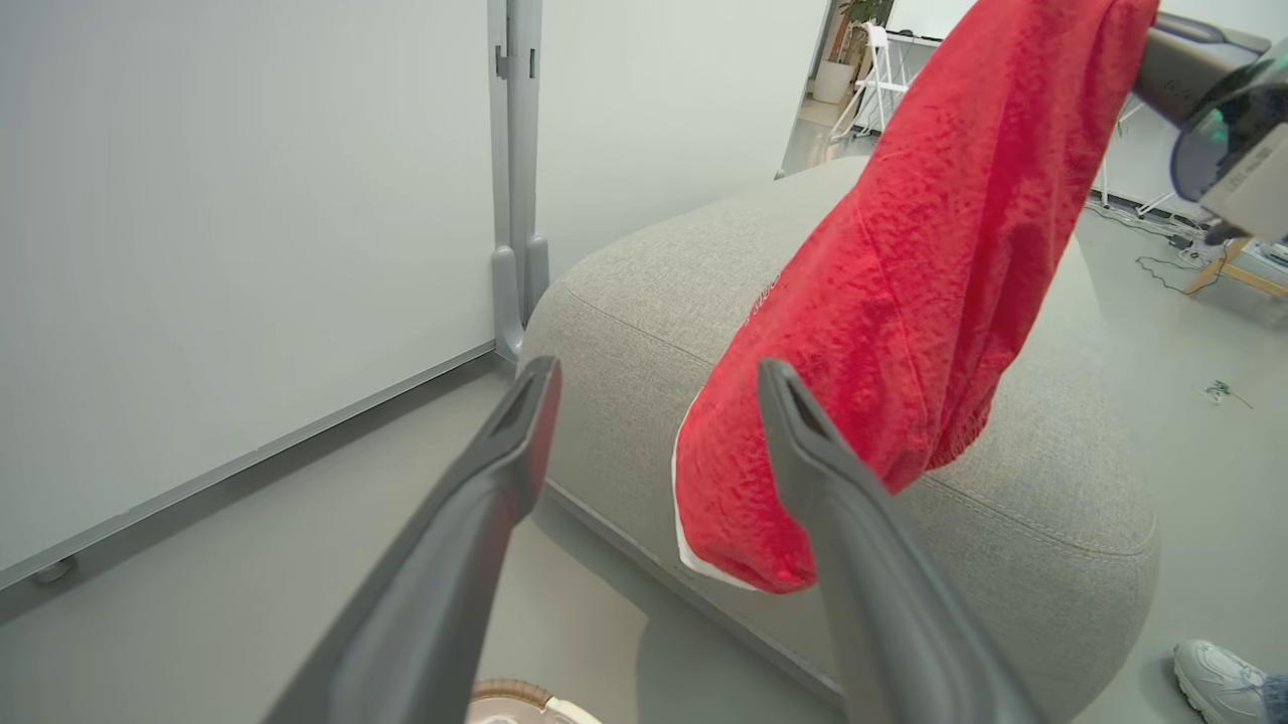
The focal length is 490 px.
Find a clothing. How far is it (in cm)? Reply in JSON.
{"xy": [897, 310], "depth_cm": 21.1}
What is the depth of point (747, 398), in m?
0.250
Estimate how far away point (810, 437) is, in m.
0.082
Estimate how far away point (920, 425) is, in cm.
21.4
